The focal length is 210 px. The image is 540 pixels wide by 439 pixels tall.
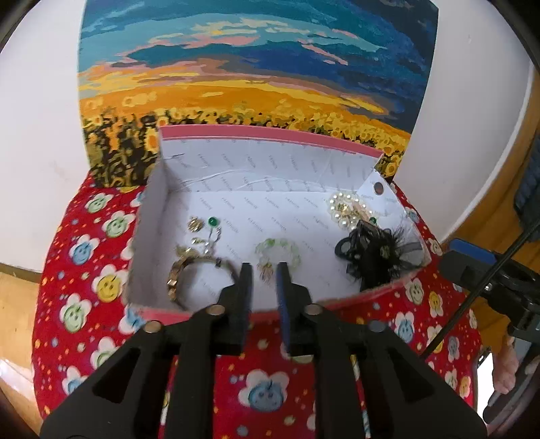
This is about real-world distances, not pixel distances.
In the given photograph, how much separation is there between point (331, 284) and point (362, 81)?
256 mm

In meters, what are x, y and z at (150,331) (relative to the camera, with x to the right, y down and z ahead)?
(-0.044, 0.045, 0.064)

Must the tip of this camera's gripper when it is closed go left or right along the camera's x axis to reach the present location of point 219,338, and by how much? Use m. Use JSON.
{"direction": "left", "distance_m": 0.017}

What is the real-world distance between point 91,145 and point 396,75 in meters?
0.431

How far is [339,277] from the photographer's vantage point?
0.664 ft

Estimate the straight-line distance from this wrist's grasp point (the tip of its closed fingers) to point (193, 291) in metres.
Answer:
0.079

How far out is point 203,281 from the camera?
0.176 meters

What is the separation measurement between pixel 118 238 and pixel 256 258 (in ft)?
0.504

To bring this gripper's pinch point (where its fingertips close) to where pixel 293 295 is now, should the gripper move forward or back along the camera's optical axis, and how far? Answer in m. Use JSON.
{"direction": "back", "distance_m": 0.040}

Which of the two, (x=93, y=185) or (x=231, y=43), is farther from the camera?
(x=93, y=185)

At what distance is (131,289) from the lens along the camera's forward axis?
0.116 metres

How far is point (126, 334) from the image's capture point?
126 millimetres

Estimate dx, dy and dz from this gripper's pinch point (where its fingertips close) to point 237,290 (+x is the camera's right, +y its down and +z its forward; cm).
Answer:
(-1.3, 0.3, -3.0)

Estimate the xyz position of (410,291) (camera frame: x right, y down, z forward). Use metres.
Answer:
(0.184, 0.094, 0.201)

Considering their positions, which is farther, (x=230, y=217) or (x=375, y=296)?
(x=230, y=217)

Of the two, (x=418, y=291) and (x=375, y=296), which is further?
(x=418, y=291)

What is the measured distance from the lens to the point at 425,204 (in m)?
0.503

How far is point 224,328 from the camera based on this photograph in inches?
2.91

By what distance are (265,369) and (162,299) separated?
10.5 centimetres

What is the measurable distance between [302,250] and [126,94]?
268mm

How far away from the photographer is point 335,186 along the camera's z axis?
0.967 ft

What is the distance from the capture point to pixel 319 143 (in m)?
0.228

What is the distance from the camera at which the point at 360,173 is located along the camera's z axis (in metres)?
0.274

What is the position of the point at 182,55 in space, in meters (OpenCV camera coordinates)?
(-0.086, -0.169, 0.158)

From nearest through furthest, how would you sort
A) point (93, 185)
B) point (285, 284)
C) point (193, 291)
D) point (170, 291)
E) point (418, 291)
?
point (285, 284)
point (170, 291)
point (193, 291)
point (418, 291)
point (93, 185)

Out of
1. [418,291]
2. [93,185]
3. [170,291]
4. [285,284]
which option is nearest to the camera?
[285,284]

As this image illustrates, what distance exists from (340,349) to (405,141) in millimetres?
364
